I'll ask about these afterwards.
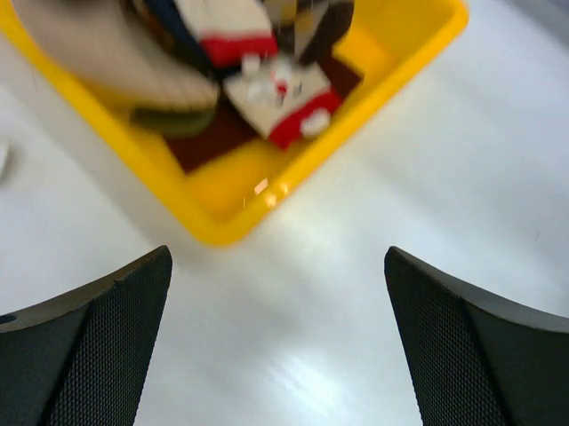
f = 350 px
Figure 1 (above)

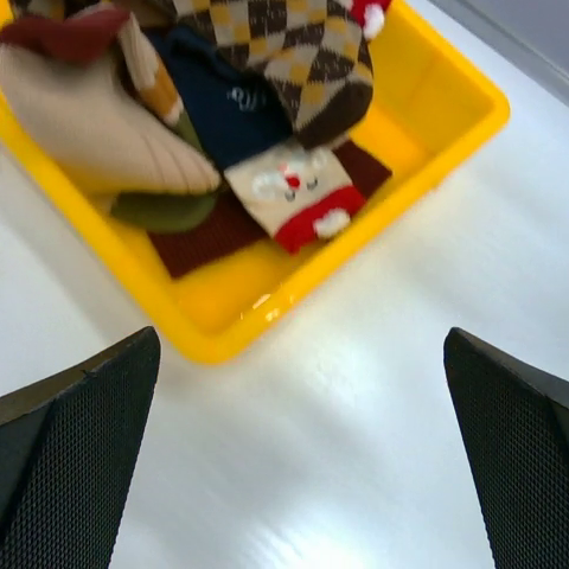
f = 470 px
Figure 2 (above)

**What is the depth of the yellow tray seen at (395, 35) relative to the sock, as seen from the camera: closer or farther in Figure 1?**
Farther

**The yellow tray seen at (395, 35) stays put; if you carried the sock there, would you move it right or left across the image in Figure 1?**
Right

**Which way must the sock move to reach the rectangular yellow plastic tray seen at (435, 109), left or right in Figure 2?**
Right

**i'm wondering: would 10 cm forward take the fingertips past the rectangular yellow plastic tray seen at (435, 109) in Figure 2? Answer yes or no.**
No

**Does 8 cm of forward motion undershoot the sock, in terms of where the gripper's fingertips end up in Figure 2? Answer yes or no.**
Yes

